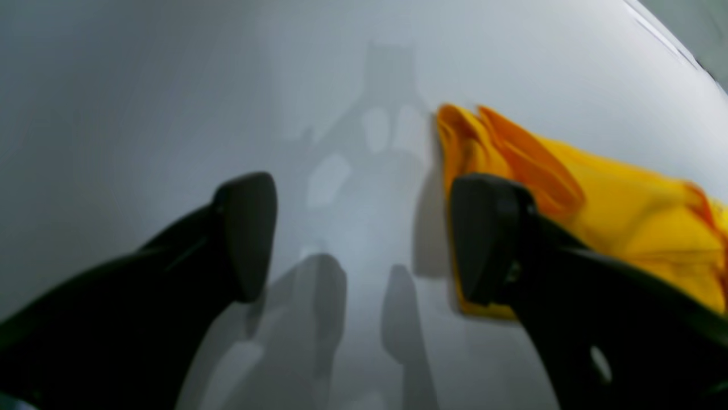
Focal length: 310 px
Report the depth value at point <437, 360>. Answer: 15.9 centimetres.
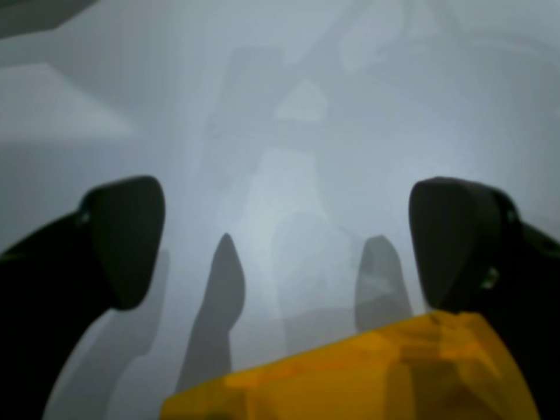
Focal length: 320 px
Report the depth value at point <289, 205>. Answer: 15.2 centimetres.
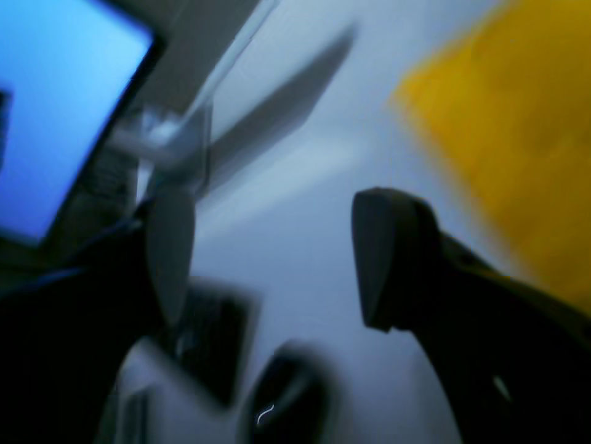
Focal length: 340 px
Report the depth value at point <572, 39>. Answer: 18.5 centimetres.
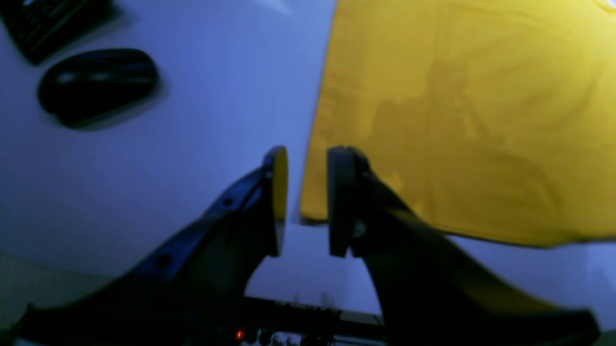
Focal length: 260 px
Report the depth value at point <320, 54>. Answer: 32.7 centimetres.
